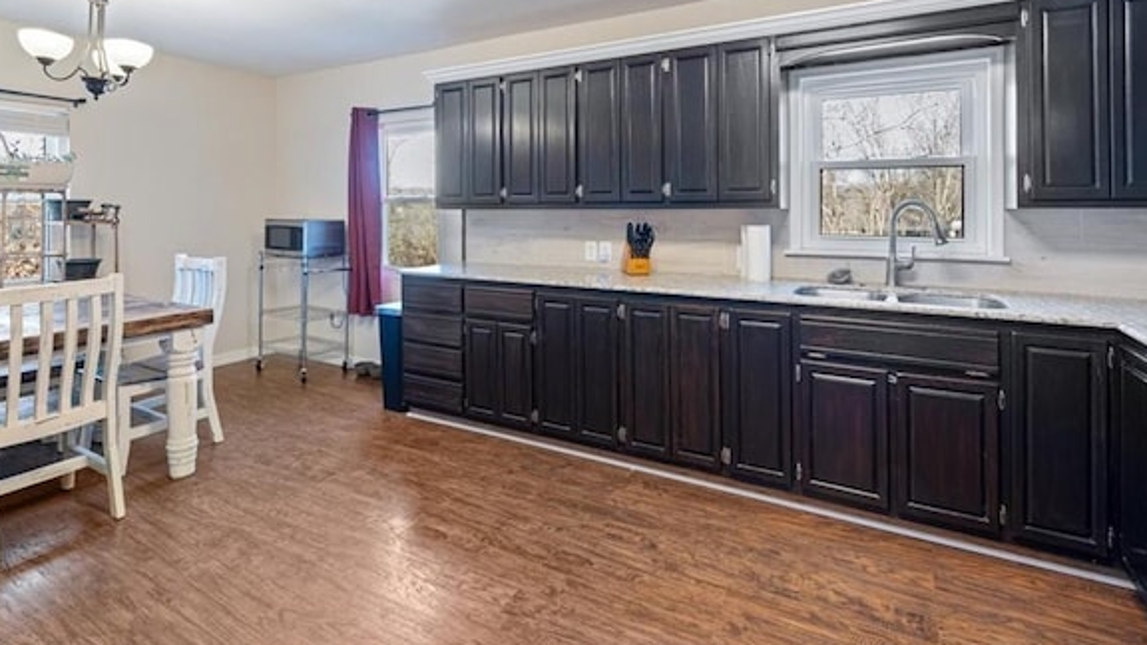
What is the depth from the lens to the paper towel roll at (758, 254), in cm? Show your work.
Edge pixels: (756, 224), (756, 283)
True span parallel to the image plane ≈ 31.2 cm
Span in the image = 283 - 224 = 59 px
Focal length ≈ 640 px
Distance from the camera = focal length × true span / span in the image = 640 × 31.2 / 59 = 338.4 cm
